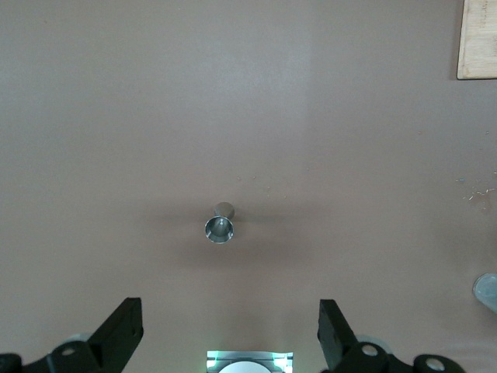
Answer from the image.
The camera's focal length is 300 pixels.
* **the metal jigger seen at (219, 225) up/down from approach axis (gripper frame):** 3.2 cm down
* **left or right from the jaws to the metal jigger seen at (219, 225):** left
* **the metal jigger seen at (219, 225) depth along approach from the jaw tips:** 35.7 cm
